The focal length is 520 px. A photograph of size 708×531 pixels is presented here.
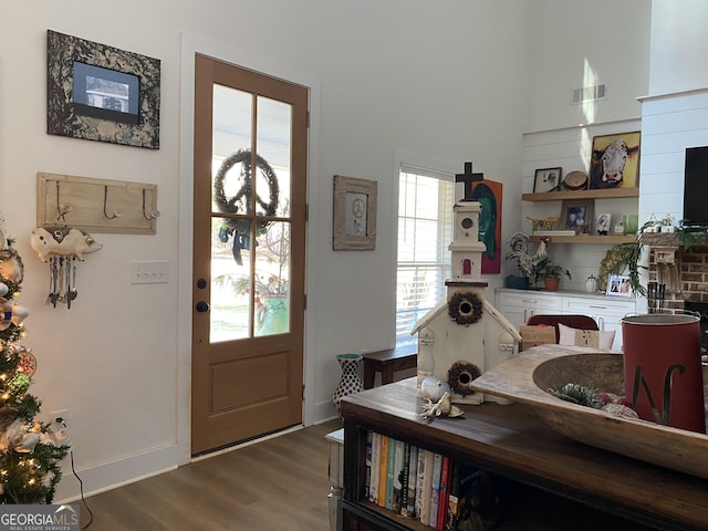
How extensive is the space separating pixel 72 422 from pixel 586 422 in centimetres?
260

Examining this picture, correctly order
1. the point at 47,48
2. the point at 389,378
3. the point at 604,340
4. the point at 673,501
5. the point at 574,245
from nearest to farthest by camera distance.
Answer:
the point at 673,501
the point at 47,48
the point at 604,340
the point at 389,378
the point at 574,245

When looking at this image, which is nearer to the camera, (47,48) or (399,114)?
(47,48)

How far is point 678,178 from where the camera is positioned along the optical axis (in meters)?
4.82

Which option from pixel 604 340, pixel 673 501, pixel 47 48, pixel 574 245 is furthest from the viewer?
pixel 574 245

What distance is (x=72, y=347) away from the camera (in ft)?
8.73

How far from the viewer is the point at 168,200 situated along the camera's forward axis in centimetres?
301

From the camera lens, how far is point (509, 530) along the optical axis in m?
1.16

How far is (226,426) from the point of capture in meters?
3.32

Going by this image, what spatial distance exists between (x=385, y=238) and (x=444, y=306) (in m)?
3.00

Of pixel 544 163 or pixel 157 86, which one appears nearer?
pixel 157 86

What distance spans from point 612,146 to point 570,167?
500mm

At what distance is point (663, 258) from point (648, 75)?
6.94 ft

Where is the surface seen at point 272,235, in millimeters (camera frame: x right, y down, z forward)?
(-561, -210, 3602)

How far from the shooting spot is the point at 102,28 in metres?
2.72

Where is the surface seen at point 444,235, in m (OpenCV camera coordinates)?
(0.92, -0.31, 5.31)

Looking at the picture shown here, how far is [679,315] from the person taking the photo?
1.03m

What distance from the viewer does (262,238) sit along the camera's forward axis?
11.6 ft

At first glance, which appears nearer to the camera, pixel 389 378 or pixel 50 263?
pixel 50 263

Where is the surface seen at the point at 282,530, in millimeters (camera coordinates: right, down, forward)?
(-328, 1218, 2398)

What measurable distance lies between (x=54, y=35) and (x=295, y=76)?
155cm

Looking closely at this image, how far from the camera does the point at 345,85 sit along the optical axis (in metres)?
4.05

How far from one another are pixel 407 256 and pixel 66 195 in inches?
117
